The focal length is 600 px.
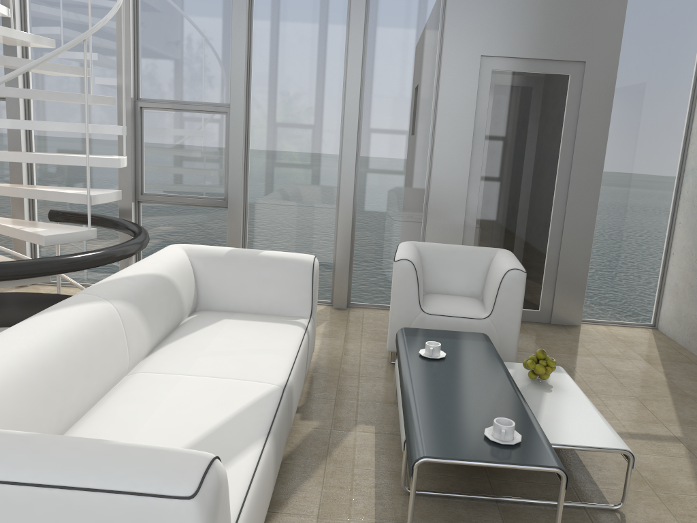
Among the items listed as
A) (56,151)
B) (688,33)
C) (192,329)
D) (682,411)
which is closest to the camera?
(192,329)

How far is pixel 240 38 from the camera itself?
15.4ft

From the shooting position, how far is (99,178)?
5084mm

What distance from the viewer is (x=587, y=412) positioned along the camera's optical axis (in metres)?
2.71

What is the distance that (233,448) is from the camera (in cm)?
201

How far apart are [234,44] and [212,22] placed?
293 millimetres

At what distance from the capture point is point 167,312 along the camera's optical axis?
3.04 metres

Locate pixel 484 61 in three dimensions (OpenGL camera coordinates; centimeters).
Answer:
(105, 155, -467)

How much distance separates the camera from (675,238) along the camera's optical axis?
16.1 ft

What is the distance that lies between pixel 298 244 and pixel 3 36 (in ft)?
8.41

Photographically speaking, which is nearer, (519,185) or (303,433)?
(303,433)

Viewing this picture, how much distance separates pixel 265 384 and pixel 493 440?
3.16 feet

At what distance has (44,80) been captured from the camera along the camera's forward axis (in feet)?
16.2

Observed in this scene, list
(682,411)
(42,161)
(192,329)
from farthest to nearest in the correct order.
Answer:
(42,161), (682,411), (192,329)

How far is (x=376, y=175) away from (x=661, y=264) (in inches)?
97.8

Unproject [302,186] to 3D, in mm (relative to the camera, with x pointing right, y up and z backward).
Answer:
(-382, 620, -5021)

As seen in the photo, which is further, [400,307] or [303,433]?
[400,307]

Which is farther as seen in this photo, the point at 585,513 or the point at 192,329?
the point at 192,329

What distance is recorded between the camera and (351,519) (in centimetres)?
229

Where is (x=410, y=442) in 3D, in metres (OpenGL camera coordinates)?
(0.22, -0.65, -2.17)

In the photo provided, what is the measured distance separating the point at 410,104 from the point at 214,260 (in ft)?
7.25

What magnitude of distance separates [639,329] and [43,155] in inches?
185

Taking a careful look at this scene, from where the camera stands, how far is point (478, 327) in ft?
12.4
